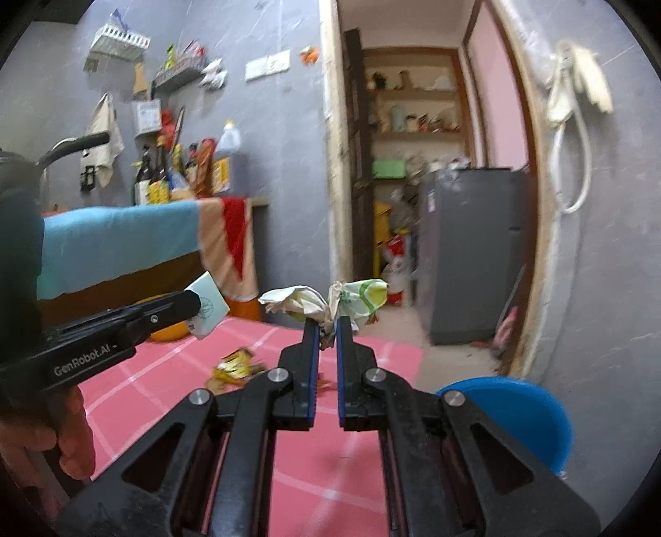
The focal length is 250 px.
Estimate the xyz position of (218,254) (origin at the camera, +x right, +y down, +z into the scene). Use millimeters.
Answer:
(-266, -20, 589)

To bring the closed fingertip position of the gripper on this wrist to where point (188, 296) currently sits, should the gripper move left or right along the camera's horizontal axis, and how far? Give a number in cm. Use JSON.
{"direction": "left", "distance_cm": 9.0}

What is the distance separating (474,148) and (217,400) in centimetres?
206.9

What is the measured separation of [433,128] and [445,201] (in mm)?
1102

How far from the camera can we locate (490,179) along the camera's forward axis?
898 mm

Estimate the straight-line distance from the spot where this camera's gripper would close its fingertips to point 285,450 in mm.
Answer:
164

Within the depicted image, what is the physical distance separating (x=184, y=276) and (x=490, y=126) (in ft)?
6.17

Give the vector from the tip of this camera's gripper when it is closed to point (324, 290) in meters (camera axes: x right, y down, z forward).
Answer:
(-0.004, 0.053, 0.695)

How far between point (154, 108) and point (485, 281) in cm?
161.0

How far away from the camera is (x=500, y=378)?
34.2 cm

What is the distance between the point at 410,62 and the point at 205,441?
2434 mm

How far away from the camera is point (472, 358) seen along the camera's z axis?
1.00m

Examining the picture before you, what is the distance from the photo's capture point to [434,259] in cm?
109.5

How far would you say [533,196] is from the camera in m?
0.64

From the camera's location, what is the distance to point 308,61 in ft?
2.11

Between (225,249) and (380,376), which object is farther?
(225,249)

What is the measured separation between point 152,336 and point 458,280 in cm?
113.5

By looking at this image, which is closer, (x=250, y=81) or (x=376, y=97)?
(x=250, y=81)

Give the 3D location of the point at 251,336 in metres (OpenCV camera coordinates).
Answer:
(-0.133, 0.131, 0.425)

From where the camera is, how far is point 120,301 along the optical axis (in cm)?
34.7

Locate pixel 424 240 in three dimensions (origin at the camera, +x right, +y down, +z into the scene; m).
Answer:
(0.538, -0.120, 1.310)

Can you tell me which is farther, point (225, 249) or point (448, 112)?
point (448, 112)

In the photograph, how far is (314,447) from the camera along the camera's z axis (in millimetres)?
196

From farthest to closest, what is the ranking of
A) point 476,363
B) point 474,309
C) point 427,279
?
point 427,279
point 474,309
point 476,363

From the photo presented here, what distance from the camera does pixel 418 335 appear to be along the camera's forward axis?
4.181 ft

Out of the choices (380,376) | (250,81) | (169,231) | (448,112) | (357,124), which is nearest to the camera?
(380,376)

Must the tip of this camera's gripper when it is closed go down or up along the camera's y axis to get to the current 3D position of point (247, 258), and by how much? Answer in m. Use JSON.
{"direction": "up", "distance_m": 0.047}
